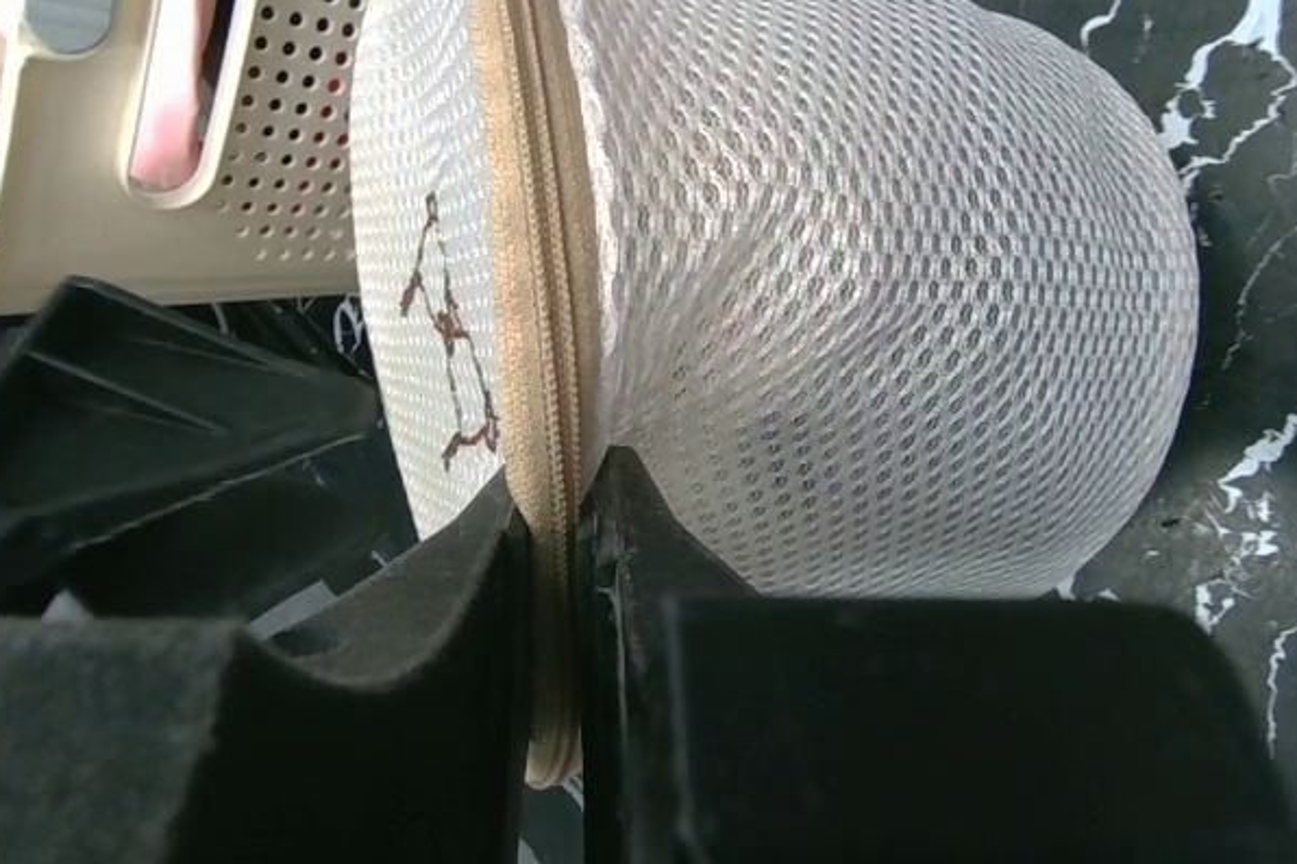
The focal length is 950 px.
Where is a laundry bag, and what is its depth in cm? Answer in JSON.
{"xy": [773, 231], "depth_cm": 14.3}
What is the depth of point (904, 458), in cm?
16.5
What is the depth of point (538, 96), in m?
0.12
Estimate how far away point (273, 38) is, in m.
0.31
